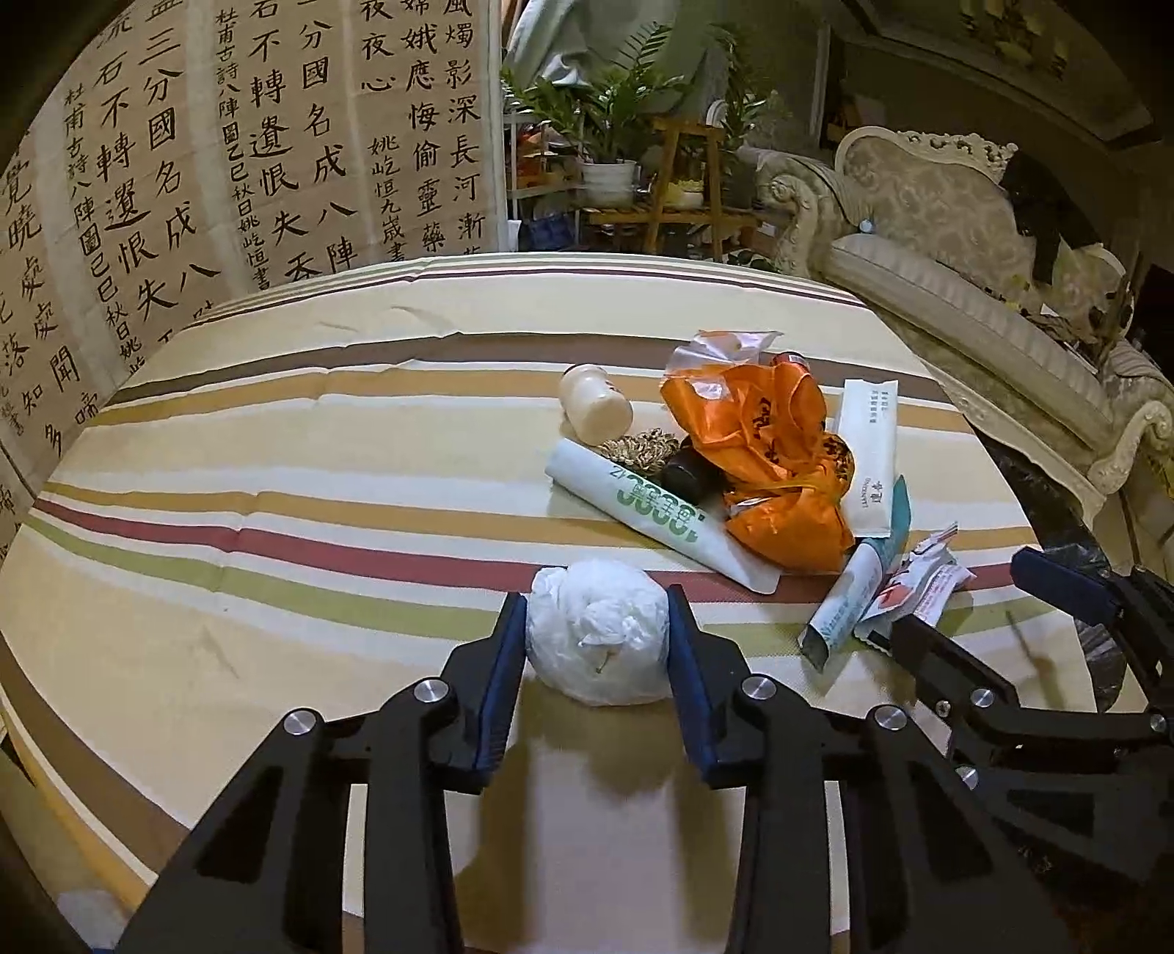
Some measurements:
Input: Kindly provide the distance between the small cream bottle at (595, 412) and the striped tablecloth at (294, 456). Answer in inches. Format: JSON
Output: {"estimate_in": 5.9}
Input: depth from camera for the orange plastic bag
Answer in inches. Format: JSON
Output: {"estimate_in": 5.8}
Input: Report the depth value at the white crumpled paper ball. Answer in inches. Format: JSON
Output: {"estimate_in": 4.1}
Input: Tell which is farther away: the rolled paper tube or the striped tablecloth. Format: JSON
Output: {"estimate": "striped tablecloth"}
